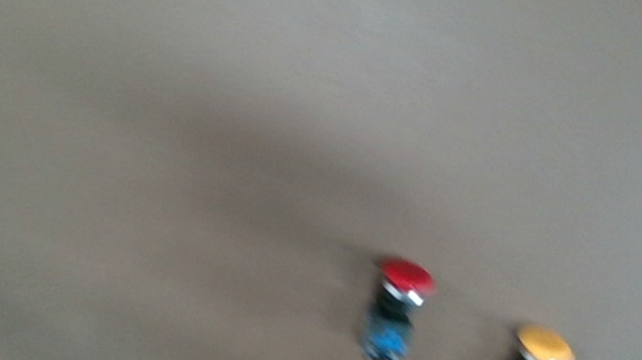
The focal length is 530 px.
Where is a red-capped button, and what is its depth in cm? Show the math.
Location: (404, 274)
Endpoints: (381, 267), (435, 287)
Size in the image = √((435 − 381)² + (287 − 267)²) = 58 px
True size ≈ 4.3 cm
Distance from the camera = focal length × true size / size in the image = 530 × 4.3 / 58 = 39.3 cm
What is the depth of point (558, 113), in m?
0.383
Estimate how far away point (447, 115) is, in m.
0.385
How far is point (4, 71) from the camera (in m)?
0.383
